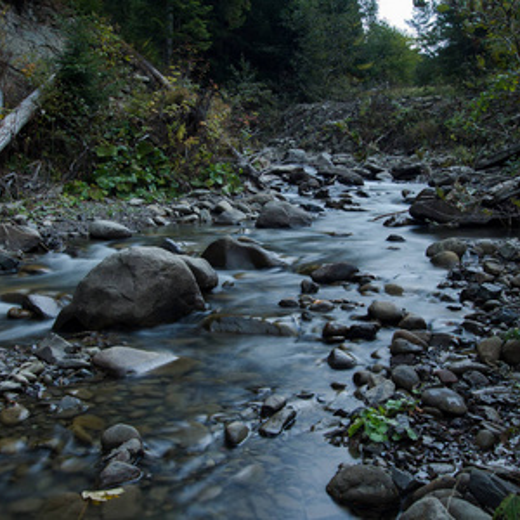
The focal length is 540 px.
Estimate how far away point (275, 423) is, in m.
2.982
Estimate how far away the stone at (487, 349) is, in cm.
362.5
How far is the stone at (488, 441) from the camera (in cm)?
267.0
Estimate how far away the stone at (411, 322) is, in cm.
431.6
